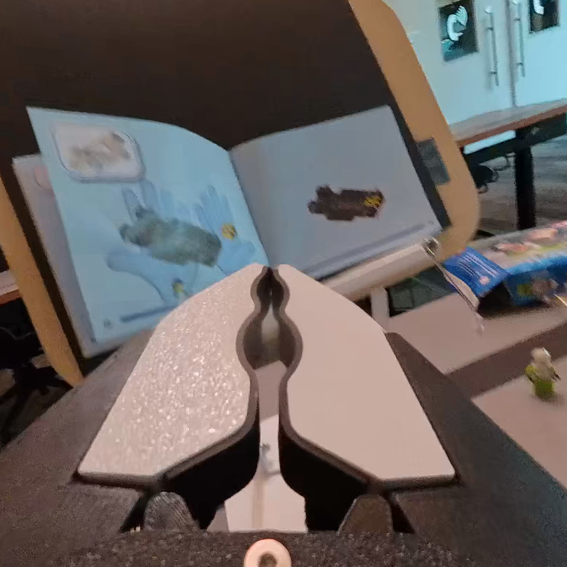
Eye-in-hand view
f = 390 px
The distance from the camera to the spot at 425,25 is 447 cm.
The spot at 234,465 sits 7 cm from the camera.
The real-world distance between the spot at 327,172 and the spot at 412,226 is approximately 8 cm.
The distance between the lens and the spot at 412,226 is 30 cm.
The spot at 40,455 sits 6 cm from the camera.
